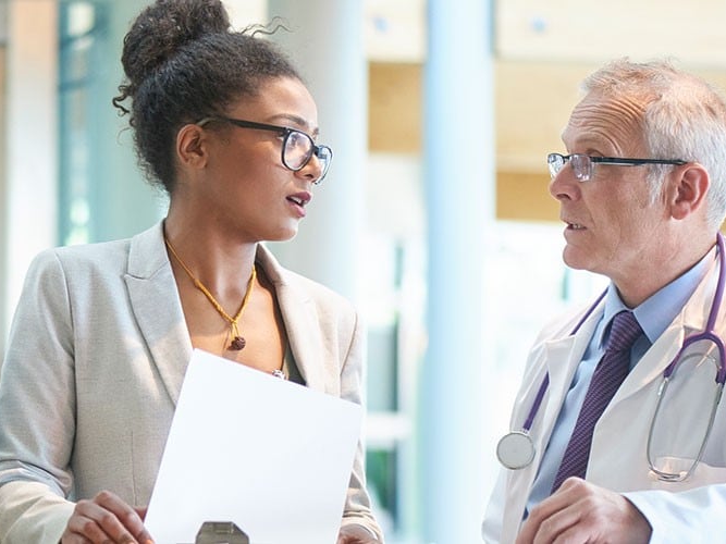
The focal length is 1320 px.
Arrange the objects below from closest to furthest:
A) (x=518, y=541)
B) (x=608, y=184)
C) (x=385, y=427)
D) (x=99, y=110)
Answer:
(x=518, y=541) → (x=608, y=184) → (x=99, y=110) → (x=385, y=427)

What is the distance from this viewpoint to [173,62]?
2.29 metres

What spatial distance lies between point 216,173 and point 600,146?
699 millimetres

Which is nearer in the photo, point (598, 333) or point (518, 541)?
point (518, 541)

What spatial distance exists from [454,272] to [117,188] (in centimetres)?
151

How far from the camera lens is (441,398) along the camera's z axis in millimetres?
5850

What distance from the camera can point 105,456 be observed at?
2118mm

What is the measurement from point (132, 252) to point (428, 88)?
3881mm

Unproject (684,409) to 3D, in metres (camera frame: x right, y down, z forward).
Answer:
(0.54, 0.23, 2.27)

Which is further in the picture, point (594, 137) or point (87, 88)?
point (87, 88)

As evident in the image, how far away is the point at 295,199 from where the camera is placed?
225 cm

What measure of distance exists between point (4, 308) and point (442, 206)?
1978mm

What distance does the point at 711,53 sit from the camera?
21.6 ft

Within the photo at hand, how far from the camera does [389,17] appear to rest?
661 cm

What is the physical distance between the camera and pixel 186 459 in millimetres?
1799

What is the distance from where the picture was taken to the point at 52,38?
19.1 ft

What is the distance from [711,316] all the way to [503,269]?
6488mm

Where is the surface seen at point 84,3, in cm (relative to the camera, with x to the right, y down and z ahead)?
(-122, -117, 574)

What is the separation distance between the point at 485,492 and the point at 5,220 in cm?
249

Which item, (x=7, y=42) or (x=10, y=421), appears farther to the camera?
(x=7, y=42)

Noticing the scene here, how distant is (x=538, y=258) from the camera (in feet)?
28.9

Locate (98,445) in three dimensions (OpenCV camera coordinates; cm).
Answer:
(-43, 28, 212)

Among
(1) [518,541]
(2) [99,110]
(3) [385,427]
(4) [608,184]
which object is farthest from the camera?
(3) [385,427]
